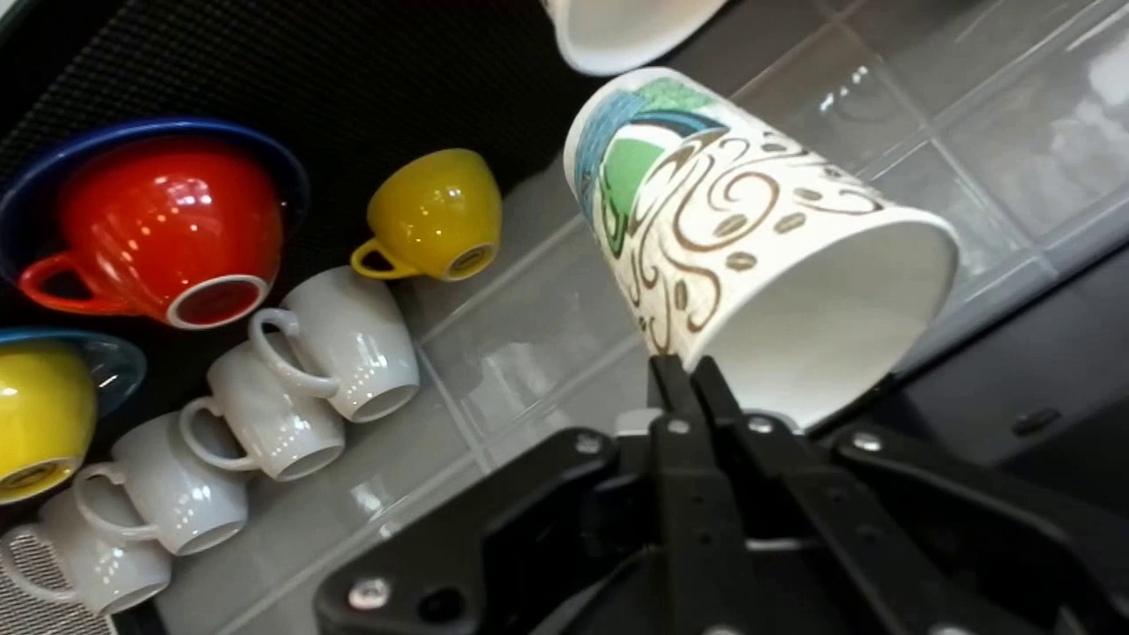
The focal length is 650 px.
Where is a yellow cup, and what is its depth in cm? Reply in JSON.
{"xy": [437, 201], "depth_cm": 43.5}
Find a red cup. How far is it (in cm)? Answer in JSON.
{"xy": [170, 205], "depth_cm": 28.4}
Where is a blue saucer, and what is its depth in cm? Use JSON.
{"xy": [29, 232], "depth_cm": 28.1}
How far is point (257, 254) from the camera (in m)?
0.309
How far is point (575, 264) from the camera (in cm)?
51.9
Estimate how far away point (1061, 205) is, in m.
0.419
